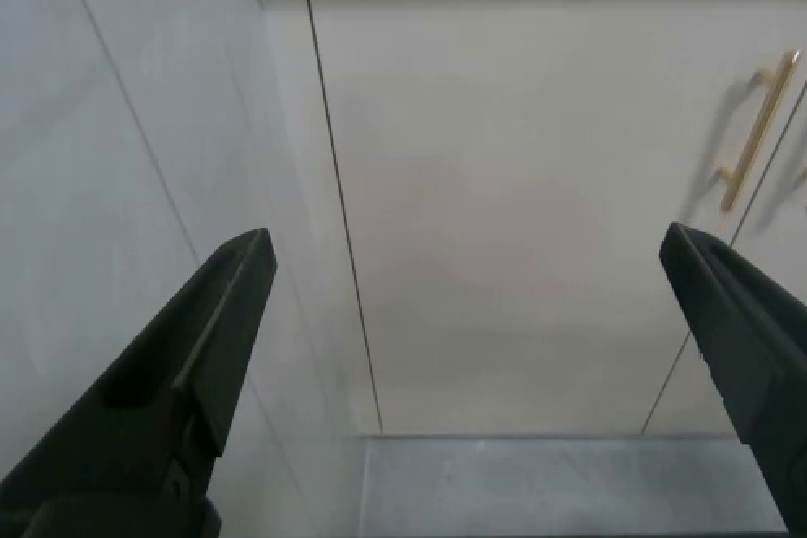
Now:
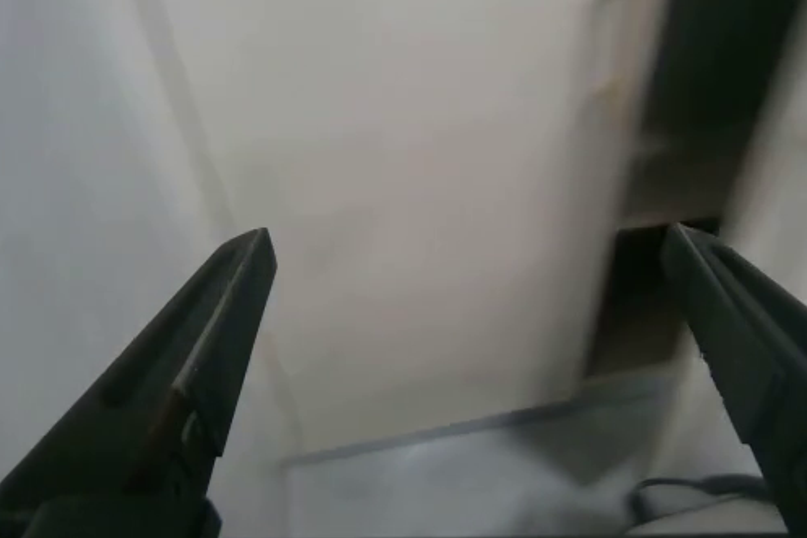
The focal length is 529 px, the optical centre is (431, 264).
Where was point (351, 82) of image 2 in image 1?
[488, 150]
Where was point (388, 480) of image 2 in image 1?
[455, 469]
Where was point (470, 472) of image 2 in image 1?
[530, 478]
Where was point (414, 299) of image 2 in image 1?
[509, 329]
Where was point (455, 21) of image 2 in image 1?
[594, 109]
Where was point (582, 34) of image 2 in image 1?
[717, 129]
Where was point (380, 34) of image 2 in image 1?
[522, 115]
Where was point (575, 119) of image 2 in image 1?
[695, 200]
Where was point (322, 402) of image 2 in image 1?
[409, 397]
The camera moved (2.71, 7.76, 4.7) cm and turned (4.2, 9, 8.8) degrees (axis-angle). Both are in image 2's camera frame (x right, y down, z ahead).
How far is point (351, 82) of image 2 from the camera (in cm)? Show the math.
Match in image 1: (488, 150)
Lens distortion: small
Corrected for the turn = (488, 150) rotated by (-4.2, -9, -8.8) degrees = (390, 189)
Parallax in y = 189 - 82 = 107 px
Pixels from centre = 189 - 264 = -75 px
Depth = (focal length * move down - pixels from centre * move ahead) / parallax = (529 * 7.76 - (-75) * 4.7) / 107 = (4105.04 - (-352.5)) / 107 = 4457.54 / 107 = 41.7 cm
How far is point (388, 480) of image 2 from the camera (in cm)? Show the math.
Match in image 1: (455, 469)
Lens distortion: small
Corrected for the turn = (455, 469) rotated by (-4.2, -9, -8.8) degrees = (407, 515)
Parallax in y = 515 - 480 = 35 px
Pixels from centre = 515 - 264 = 251 px
Depth = (focal length * move down - pixels from centre * move ahead) / parallax = (529 * 7.76 - 251 * 4.7) / 35 = (4105.04 - 1179.7) / 35 = 2925.34 / 35 = 83.6 cm
